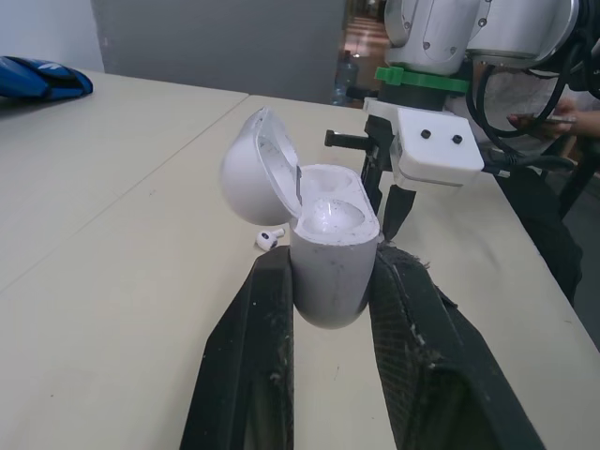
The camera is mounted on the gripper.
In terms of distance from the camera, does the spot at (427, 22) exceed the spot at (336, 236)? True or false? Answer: true
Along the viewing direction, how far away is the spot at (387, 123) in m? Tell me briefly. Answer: 0.250 m or so.
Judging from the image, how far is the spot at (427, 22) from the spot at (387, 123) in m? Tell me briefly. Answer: They're about 0.066 m apart.
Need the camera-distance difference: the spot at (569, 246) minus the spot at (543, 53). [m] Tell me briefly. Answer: Roughly 0.610 m farther from the camera.
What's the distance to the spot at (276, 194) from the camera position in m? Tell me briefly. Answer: I'd estimate 0.078 m.
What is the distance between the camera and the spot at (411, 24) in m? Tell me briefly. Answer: Roughly 0.237 m.
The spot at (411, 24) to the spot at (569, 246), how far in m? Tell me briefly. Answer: About 0.852 m.
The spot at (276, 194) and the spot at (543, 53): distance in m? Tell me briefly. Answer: About 0.262 m, straight-line.
